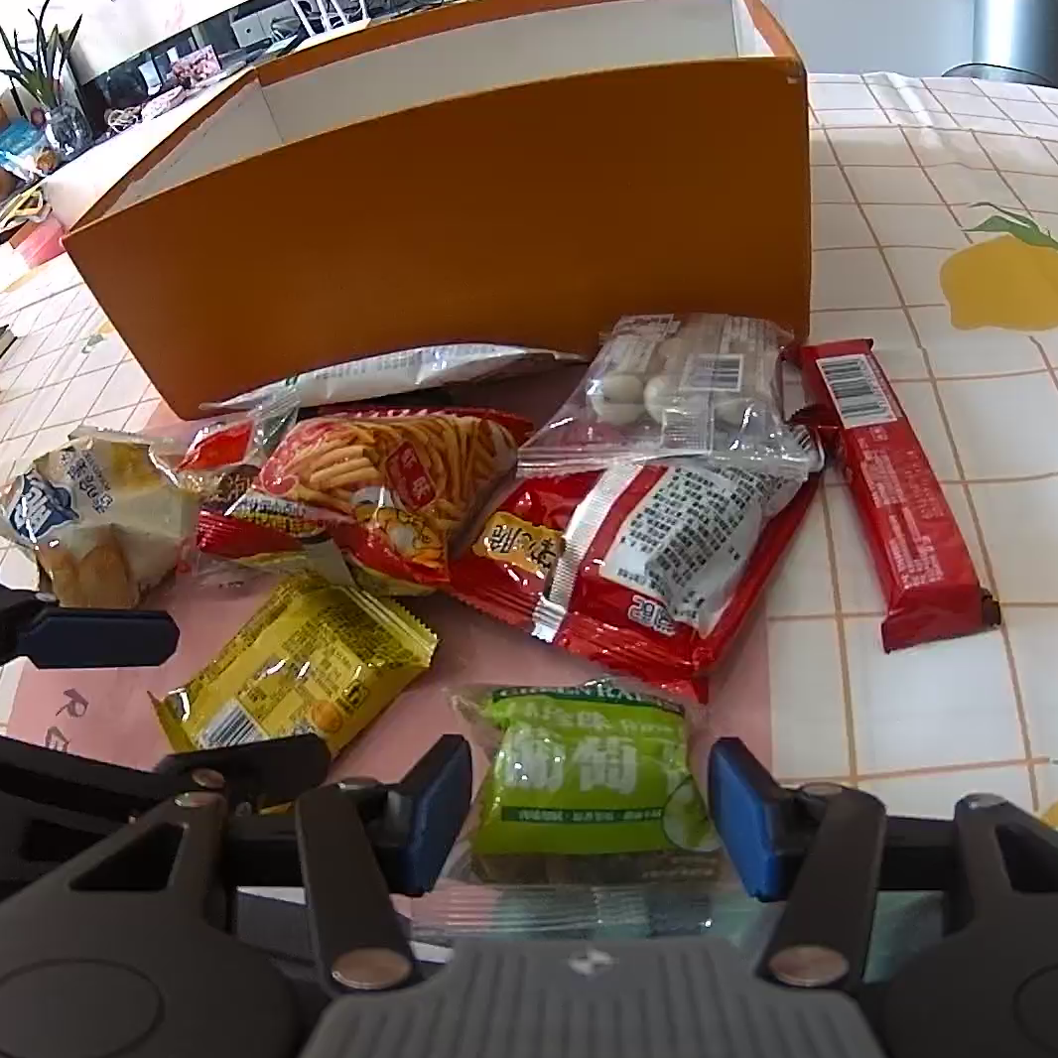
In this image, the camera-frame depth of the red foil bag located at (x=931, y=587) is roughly 0.186 meters.
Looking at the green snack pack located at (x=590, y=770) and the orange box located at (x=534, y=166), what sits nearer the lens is the green snack pack.
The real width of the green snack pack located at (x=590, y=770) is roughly 0.037 meters.
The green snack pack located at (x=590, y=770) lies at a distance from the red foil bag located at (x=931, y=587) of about 0.112 meters.
